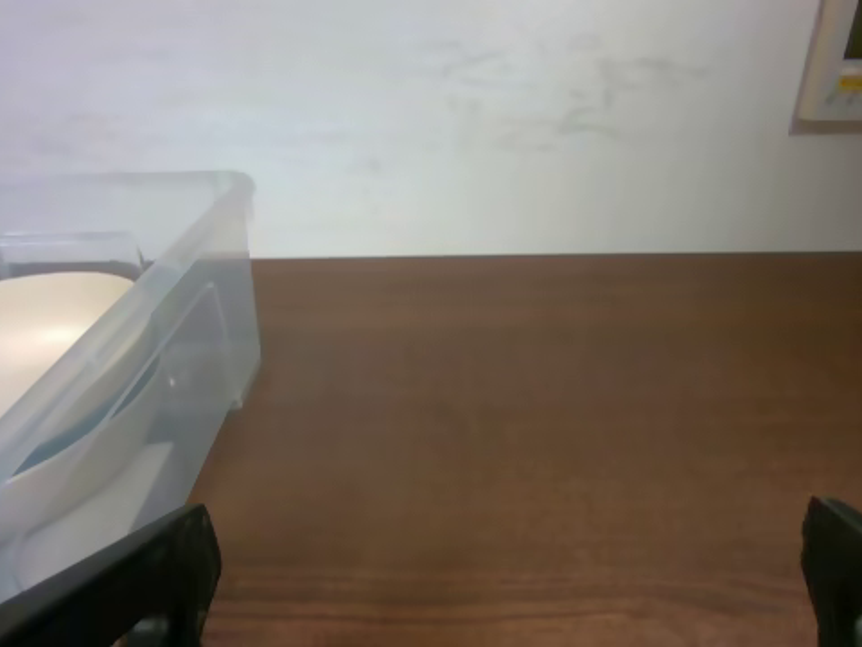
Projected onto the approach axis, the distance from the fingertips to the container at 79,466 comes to 4.1 in.
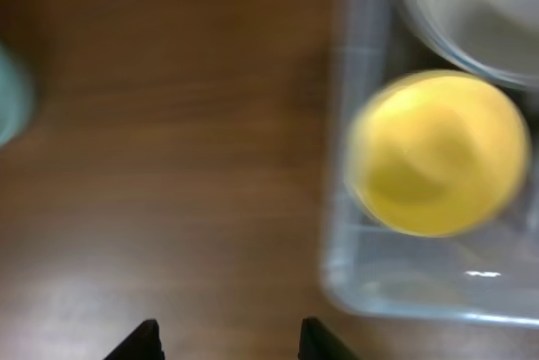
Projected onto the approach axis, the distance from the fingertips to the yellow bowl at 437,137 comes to 9.2 in.
